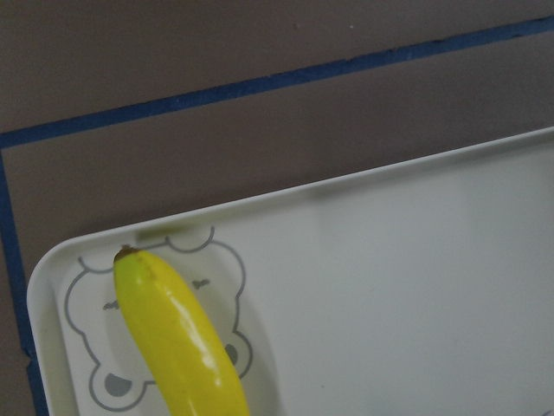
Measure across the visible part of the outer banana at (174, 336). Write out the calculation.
Actual size: about 4.0 cm
Endpoints: (141, 353), (208, 319)
Apparent size = sqrt((208 - 141)^2 + (353 - 319)^2) = 75 px
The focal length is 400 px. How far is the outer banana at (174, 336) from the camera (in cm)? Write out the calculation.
Depth = focal length * actual size / apparent size = 400 * 4.0 / 75 = 21.3 cm
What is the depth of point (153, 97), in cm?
26.2
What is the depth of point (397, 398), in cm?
25.9
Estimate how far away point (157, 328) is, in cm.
21.9
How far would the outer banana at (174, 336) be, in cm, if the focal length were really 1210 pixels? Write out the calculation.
Depth = focal length * actual size / apparent size = 1210 * 4.0 / 75 = 64.5 cm
